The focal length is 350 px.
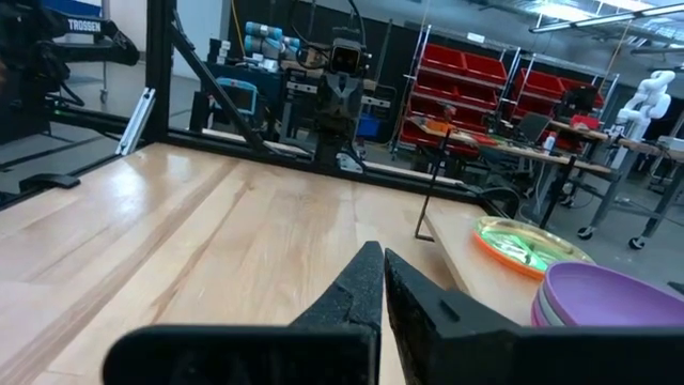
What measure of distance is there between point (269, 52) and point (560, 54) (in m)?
3.693

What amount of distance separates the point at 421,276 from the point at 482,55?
15.810 feet

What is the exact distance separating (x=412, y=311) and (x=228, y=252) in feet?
1.203

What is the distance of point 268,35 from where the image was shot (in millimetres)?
2711

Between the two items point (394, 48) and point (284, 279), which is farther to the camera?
point (394, 48)

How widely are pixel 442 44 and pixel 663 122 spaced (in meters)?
2.322

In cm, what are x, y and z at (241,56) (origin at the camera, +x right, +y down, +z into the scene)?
(-81.0, -110.7, 275.4)

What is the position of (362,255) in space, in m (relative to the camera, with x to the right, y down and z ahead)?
(0.005, 0.016, 0.094)

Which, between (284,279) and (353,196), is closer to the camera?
(284,279)

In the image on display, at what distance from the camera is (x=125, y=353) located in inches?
1.45

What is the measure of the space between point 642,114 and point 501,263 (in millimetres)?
3478

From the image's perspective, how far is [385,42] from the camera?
4.055 metres

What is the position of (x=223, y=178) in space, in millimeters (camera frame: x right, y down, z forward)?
(-211, -30, 616)

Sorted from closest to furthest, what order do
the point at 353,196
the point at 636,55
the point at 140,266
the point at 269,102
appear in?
the point at 140,266, the point at 353,196, the point at 269,102, the point at 636,55

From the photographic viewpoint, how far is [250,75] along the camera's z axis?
8.539 feet

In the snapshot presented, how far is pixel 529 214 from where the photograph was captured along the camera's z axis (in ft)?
11.719

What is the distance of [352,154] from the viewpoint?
0.777 m

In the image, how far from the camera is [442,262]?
498 millimetres

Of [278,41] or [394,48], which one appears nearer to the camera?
[278,41]

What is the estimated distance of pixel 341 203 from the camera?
0.620 metres

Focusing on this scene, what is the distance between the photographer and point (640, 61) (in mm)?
4061

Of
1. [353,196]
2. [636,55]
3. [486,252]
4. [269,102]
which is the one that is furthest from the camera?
[636,55]

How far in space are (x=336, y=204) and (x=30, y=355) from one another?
17.22 inches
